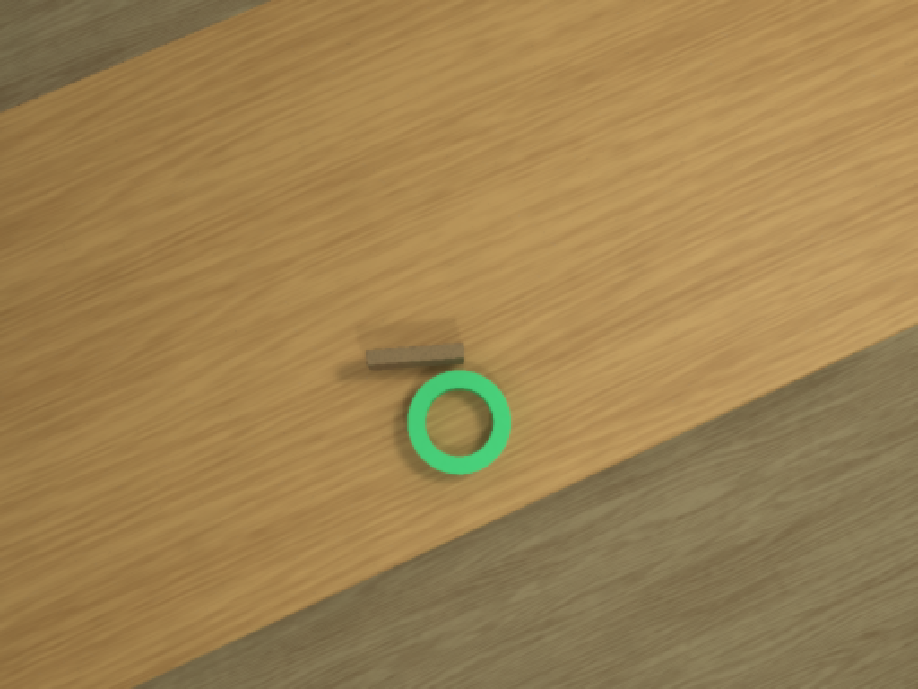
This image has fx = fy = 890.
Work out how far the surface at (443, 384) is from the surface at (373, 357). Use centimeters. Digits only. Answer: 8.4
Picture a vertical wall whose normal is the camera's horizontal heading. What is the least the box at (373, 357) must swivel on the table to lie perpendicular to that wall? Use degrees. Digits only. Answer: 86
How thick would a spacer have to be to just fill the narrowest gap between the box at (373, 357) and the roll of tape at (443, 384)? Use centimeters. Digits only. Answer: 1.0
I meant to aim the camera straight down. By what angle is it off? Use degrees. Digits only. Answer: 9
